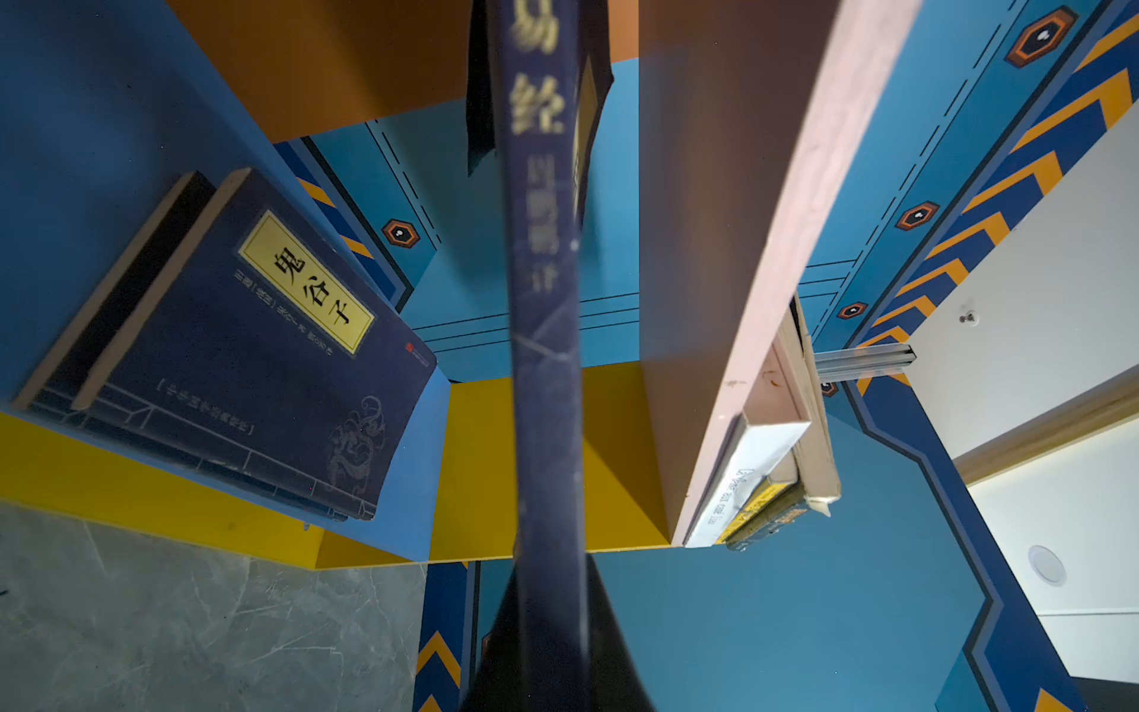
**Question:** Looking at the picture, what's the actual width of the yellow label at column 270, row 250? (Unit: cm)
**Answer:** 2.7 centimeters.

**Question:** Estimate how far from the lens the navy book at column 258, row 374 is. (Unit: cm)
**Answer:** 21.0 centimeters.

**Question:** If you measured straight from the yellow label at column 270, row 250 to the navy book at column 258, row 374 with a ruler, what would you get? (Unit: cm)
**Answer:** 6.3 centimeters.

